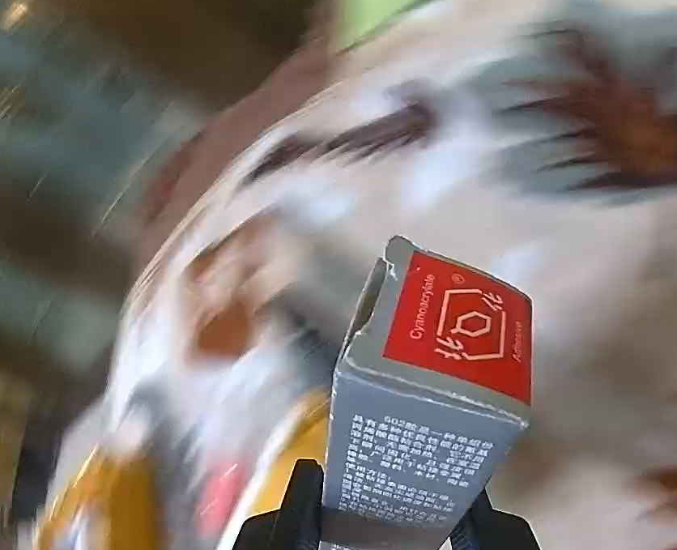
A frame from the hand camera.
Is point 49,177 in front of point 148,428, as seen from the camera? (Y/N)
Answer:
N
Tell me if point 371,148 is farther away than point 266,549. (Y/N)
Answer:
Y
Along the viewing direction, how far away is point 20,300?
Answer:
About 1459 millimetres
